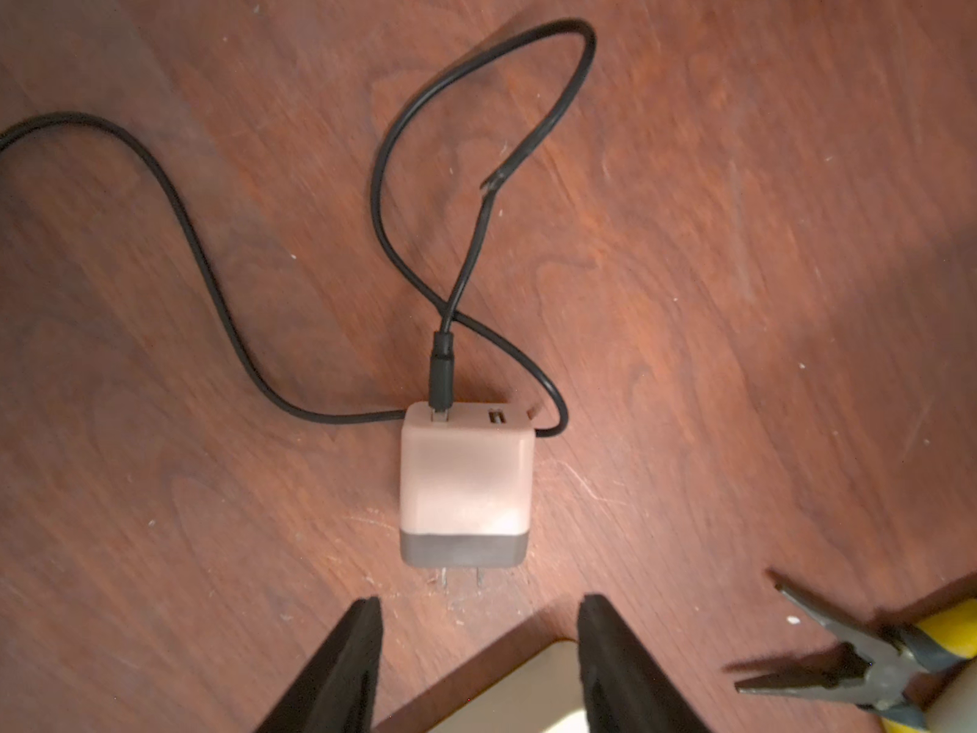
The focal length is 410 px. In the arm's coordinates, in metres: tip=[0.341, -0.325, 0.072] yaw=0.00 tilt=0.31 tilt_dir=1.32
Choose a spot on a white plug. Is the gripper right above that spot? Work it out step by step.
White plug: at (465, 474)
Spot straight below the gripper: (476, 527)
Gap right in the image ≈ -0.003 m
Gap up in the image ≈ 0.016 m
Image right, in the arm's axes = (cos(yaw), sin(yaw)) = (cos(0.00), sin(0.00)) = (1.000, 0.000)
Image up, in the arm's axes = (-sin(yaw), cos(yaw)) = (0.000, 1.000)
Move = gap right × image right + gap up × image up = -0.003 × (1.000, 0.000) + 0.016 × (0.000, 1.000) = (-0.003, 0.016) m
Target = tip + move = (0.341, -0.325) + (-0.003, 0.016) = (0.338, -0.309) m
Length of the move = √((-0.003)² + 0.016²) = 0.016 m
Lined up (within 0.02 m)? 0.016 < 0.02, so yes
